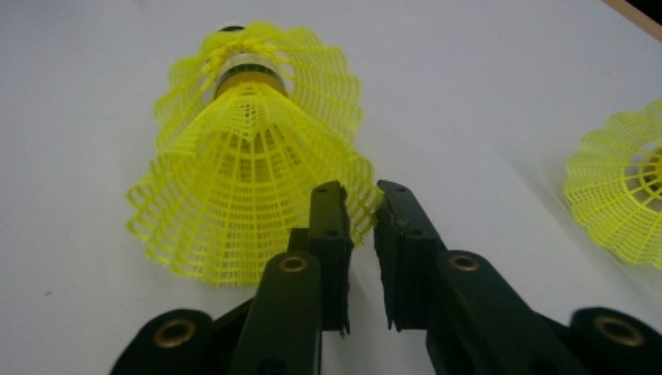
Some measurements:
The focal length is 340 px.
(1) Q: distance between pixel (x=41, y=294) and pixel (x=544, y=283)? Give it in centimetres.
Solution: 17.2 cm.
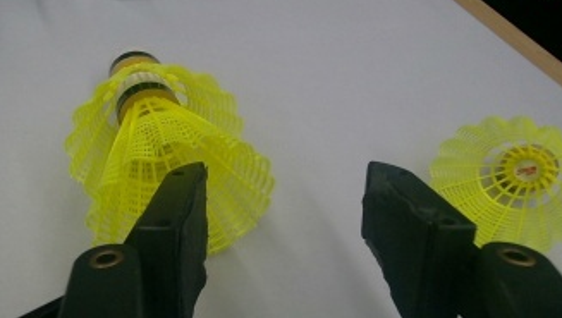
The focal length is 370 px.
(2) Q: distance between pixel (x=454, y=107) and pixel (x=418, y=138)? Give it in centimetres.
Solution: 5.3 cm.
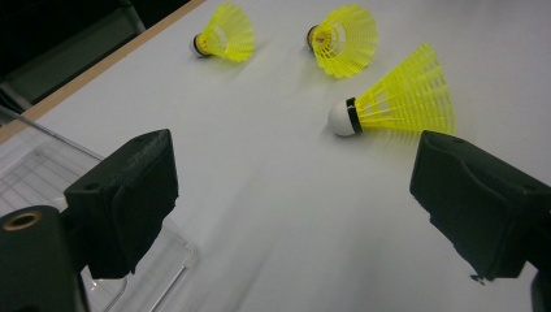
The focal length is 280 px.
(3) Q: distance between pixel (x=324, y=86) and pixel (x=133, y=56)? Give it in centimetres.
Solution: 31.3 cm.
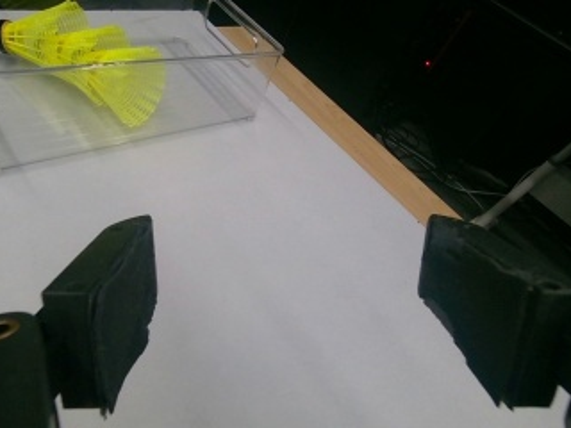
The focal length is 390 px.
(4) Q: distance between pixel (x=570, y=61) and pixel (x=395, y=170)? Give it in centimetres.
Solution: 69.7 cm.
